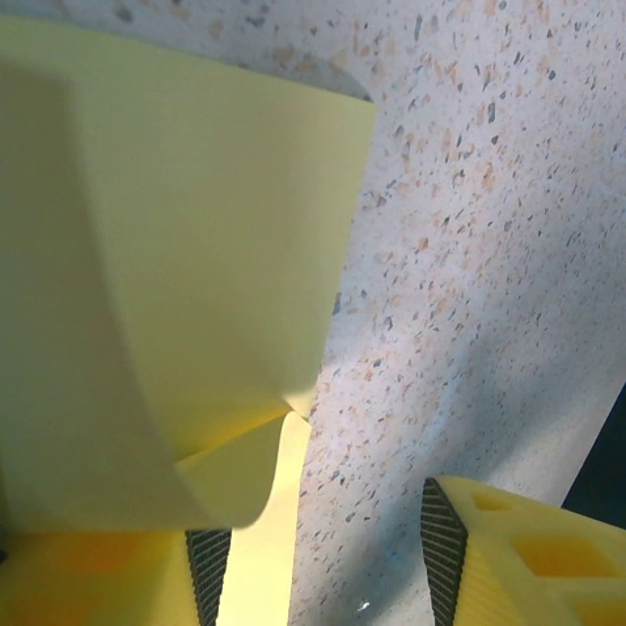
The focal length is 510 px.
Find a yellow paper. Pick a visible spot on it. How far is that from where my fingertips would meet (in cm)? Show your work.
Where the fingertips would meet: pixel (325, 498), depth ≈ 9.3 cm
Yellow paper: pixel (153, 199), depth ≈ 6.2 cm
Forward = object depth − fingertip depth = 6.2 − 9.3 = -3.1 cm
Right of the fingertips ≈ -2.1 cm
Down from the fingertips ≈ -4.8 cm
Total distance = √(forward² + right² + down²) = √((-3.1)² + (-2.1)² + (-4.8)²) = 6.1 cm
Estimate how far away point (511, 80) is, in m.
0.113
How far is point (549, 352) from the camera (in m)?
0.239
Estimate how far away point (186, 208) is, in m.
0.066
